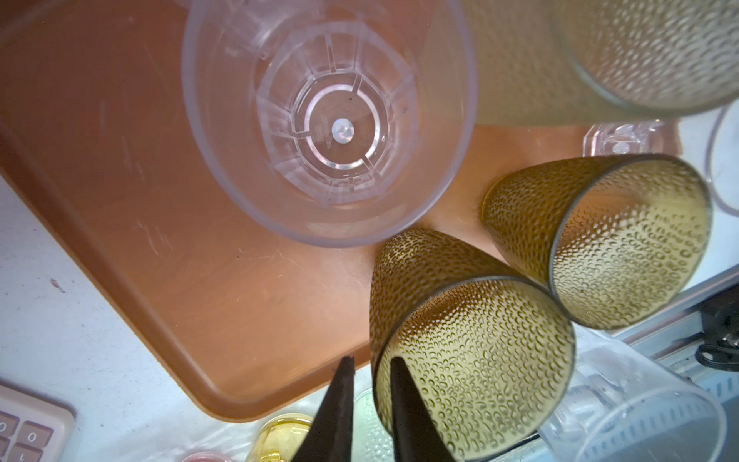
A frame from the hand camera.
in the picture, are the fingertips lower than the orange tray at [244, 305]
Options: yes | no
yes

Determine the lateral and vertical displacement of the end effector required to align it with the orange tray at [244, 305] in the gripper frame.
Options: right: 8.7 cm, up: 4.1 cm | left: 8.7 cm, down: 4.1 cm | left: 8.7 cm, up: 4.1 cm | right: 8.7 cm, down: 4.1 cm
left: 8.7 cm, down: 4.1 cm

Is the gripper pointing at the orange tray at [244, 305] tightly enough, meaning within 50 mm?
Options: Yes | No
No

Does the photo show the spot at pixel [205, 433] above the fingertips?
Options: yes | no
no

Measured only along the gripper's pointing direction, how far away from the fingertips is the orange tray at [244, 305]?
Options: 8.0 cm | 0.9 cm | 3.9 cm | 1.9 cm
8.0 cm

